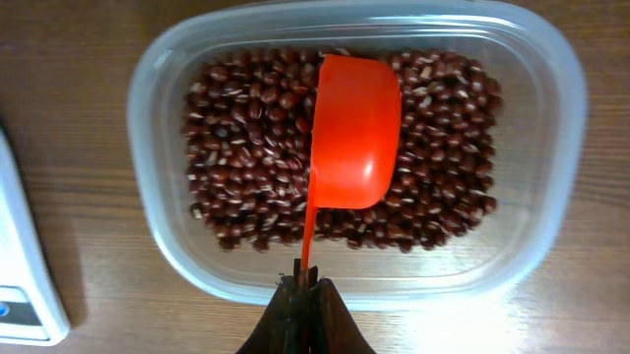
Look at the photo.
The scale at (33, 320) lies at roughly 23.0cm from the camera.
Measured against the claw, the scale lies left.
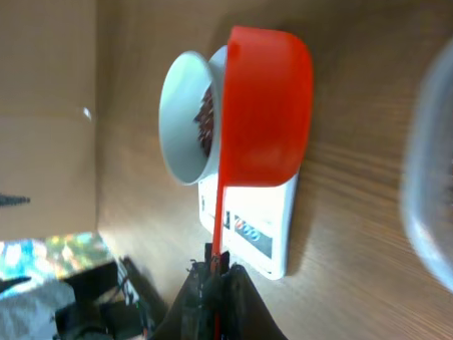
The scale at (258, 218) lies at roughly 31.9cm from the camera.
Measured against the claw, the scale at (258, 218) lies right.
